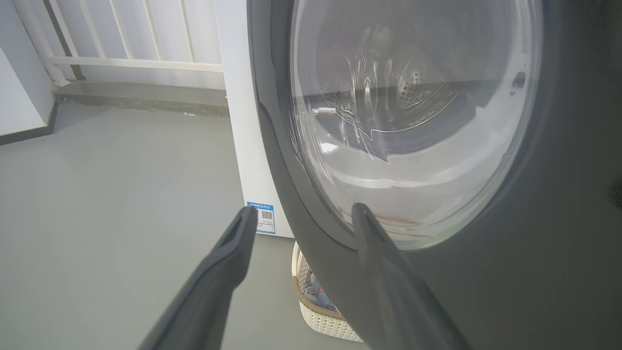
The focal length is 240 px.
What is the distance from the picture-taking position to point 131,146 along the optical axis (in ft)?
3.264

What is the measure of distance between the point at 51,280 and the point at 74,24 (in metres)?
1.364

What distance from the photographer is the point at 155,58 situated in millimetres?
1214

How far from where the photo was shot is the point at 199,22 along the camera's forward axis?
1.088 metres

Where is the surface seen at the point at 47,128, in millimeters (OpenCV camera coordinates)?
(-1190, -192, 1052)

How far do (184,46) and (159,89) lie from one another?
0.319 m

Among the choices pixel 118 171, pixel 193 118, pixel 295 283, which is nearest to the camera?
pixel 295 283

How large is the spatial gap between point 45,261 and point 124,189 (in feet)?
0.903

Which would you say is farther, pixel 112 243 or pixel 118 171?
pixel 118 171

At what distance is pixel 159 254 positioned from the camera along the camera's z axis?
587 mm

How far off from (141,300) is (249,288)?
0.731 feet

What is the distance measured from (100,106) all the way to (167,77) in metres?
0.414

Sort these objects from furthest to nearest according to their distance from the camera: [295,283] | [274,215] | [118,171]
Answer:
1. [118,171]
2. [274,215]
3. [295,283]

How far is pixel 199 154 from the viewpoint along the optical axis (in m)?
0.958

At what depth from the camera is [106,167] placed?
865 millimetres

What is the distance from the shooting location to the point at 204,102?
47.25 inches

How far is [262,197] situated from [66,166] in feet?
2.784

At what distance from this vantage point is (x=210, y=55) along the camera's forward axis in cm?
117.2

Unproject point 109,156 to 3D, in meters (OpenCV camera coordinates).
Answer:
(-0.776, -0.053, 0.926)

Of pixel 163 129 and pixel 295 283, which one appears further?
pixel 163 129

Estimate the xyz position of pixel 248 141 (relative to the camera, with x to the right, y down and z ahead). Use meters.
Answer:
(-0.114, -0.055, 0.464)

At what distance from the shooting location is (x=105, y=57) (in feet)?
4.132

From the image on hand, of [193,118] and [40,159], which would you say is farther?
[193,118]
